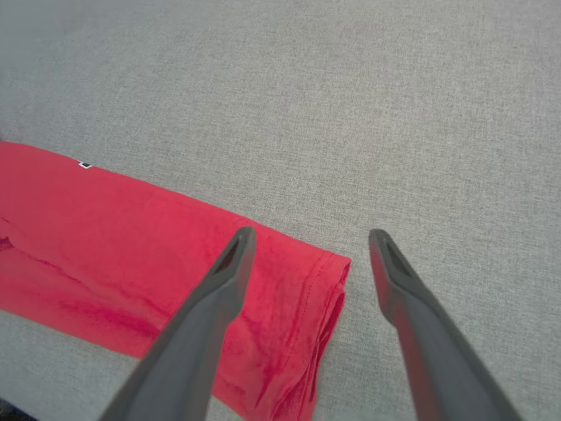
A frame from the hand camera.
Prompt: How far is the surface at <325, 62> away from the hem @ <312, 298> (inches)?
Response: Approx. 8.0 inches.

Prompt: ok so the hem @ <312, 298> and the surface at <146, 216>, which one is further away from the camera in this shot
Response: The surface at <146, 216>.

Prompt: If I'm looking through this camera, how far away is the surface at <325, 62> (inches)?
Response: Approx. 10.0 inches.

